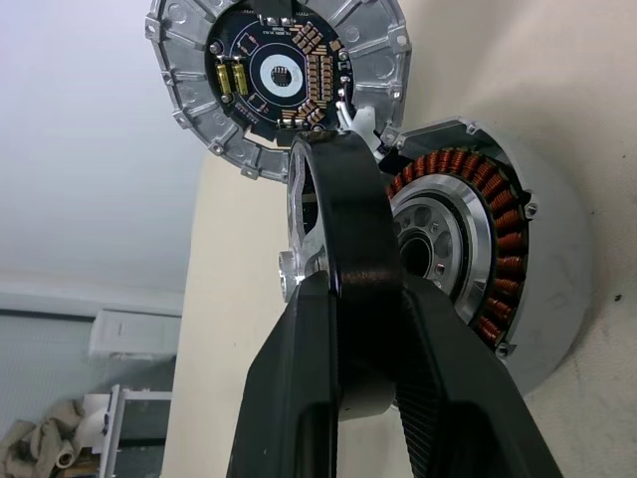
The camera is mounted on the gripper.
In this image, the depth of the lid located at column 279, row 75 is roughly 14.3 cm.
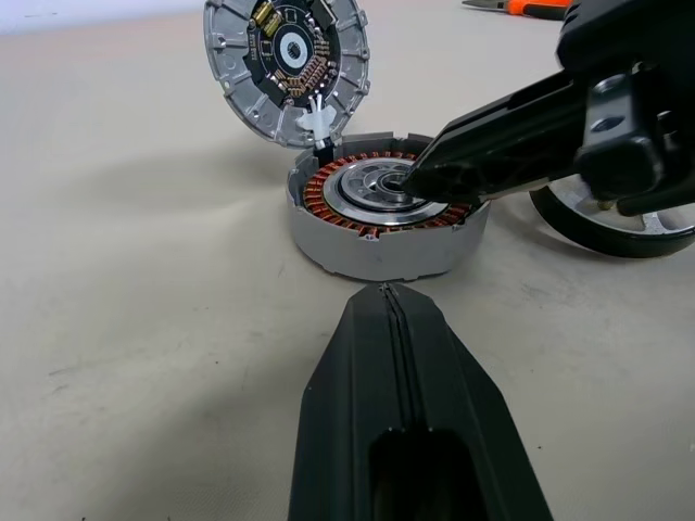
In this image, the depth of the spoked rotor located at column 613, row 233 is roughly 18.0 cm.
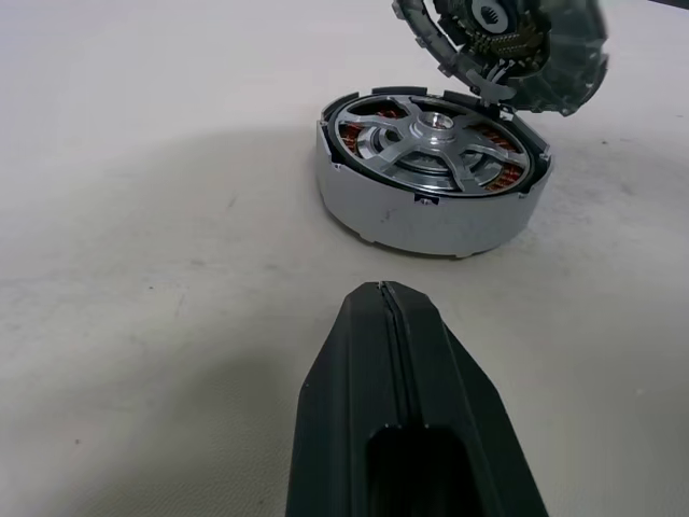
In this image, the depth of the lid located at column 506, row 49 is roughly 14.8 cm.
